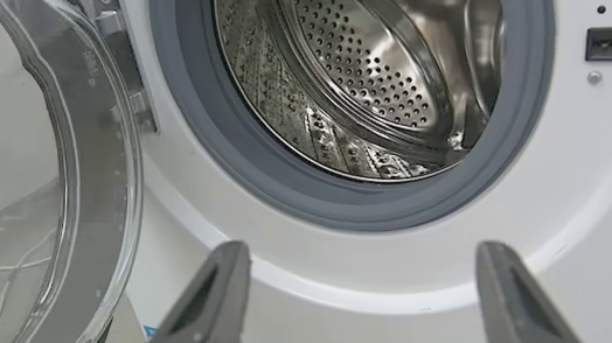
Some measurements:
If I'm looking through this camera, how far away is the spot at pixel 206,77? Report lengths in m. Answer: Approx. 0.570 meters
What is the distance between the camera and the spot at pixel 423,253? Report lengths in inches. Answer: Approx. 20.1 inches
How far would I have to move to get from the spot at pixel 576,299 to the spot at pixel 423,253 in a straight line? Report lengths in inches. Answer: Approx. 5.3 inches
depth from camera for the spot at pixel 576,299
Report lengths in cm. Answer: Approx. 44.2 centimeters
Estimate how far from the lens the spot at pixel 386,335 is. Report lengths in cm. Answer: Approx. 55.3 centimeters
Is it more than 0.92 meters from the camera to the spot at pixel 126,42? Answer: No
